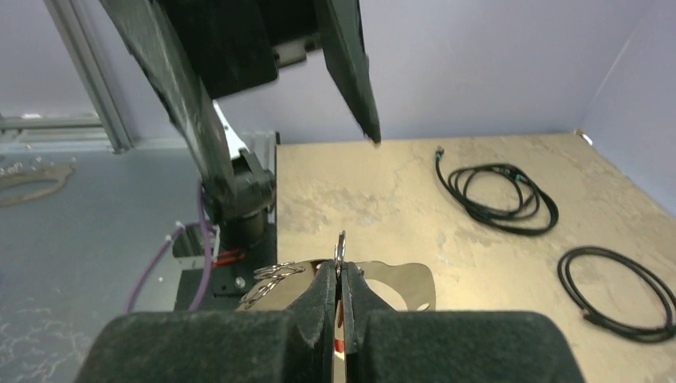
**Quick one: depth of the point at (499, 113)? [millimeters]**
about 794 mm

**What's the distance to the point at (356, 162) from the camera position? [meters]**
about 0.699 m

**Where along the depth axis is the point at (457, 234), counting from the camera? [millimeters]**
about 565 mm

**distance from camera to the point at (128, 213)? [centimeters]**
about 55.9 cm

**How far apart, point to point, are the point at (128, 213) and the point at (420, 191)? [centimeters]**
about 50.0 cm

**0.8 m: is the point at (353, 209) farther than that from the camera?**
no

